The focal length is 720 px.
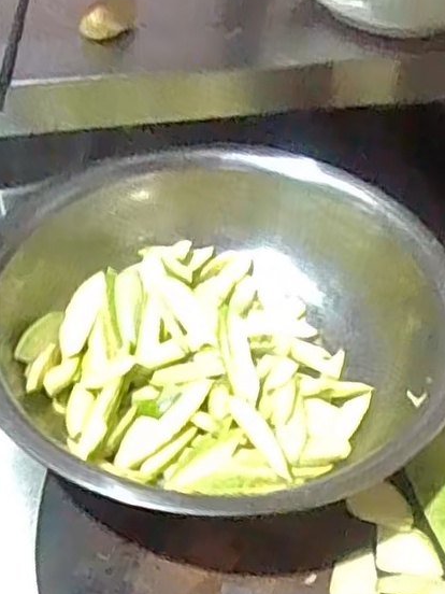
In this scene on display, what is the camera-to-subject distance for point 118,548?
17.47 inches

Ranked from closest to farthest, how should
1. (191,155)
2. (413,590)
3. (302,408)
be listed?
(413,590) → (302,408) → (191,155)

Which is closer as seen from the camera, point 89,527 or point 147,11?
point 89,527

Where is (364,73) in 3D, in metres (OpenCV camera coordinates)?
(0.110, -0.169, 0.577)

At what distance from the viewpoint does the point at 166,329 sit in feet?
1.695

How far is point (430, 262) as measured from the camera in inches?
20.78

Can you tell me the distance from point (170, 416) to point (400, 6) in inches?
13.49

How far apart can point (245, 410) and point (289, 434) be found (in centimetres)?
3.4

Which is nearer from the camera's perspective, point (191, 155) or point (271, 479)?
point (271, 479)

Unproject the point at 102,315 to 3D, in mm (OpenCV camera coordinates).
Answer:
(-88, 15, 533)

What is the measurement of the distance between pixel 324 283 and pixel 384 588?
25.4 cm

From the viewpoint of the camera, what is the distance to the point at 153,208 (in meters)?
0.612

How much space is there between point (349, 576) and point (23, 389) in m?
0.244

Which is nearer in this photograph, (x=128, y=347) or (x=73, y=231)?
(x=128, y=347)

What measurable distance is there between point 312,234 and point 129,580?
1.018ft

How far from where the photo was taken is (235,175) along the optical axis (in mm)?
598

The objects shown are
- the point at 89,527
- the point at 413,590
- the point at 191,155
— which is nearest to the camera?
the point at 413,590

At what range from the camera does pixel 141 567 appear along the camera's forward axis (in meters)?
0.436

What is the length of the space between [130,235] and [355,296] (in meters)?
0.198

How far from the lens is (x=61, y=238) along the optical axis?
633 millimetres

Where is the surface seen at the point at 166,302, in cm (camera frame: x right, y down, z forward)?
(-4.1, 0.6, 52.9)

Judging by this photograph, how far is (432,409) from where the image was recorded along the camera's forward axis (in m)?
0.428

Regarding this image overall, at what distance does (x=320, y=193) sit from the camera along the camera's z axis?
0.588 metres
